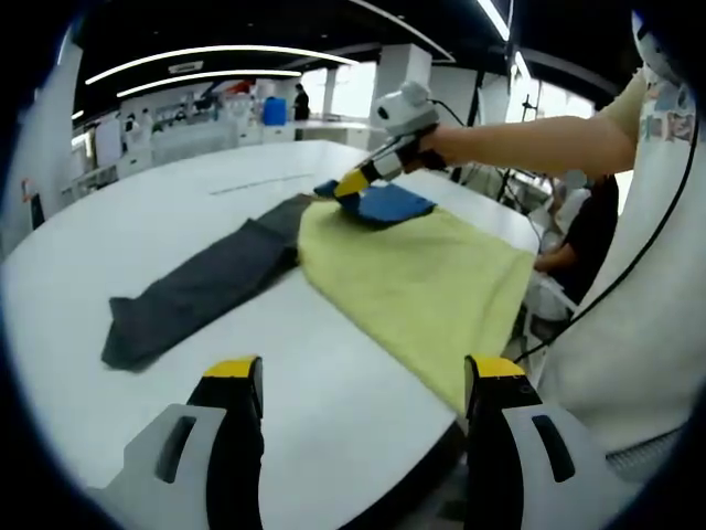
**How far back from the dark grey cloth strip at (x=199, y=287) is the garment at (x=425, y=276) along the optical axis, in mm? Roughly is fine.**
72 mm

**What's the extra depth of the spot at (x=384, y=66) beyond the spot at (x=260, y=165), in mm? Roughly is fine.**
2565 mm

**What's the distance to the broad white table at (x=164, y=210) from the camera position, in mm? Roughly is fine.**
366 mm

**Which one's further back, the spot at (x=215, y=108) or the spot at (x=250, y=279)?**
The spot at (x=215, y=108)

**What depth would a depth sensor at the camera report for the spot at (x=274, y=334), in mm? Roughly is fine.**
201 mm

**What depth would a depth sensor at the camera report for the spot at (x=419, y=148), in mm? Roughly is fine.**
274 mm

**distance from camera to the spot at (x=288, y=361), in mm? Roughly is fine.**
181 mm

